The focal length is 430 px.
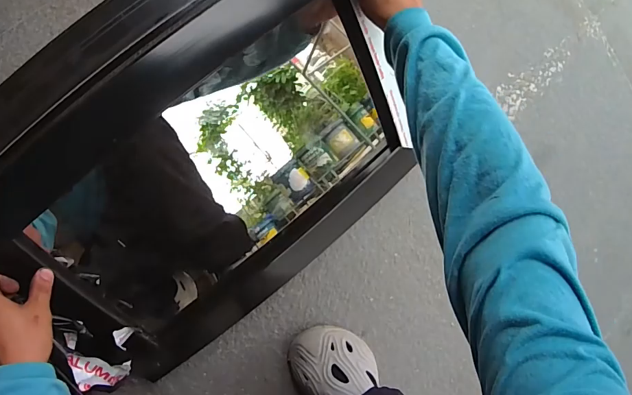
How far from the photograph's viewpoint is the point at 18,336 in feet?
0.979

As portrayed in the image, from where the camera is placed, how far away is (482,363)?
0.242 meters

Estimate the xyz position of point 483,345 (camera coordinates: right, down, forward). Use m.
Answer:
(0.108, 0.093, 0.241)

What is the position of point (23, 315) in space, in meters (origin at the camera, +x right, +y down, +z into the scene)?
(-0.261, 0.118, 0.311)

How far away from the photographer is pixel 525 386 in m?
0.200

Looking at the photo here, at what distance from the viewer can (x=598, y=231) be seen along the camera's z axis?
776mm

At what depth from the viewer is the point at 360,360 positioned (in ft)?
2.011

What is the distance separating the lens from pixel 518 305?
0.226 metres

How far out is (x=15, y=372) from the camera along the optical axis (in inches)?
10.91

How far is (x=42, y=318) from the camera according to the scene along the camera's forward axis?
1.076 feet

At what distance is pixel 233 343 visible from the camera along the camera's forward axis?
0.618 metres

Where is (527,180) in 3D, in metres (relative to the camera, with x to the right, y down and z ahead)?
(0.152, -0.008, 0.274)
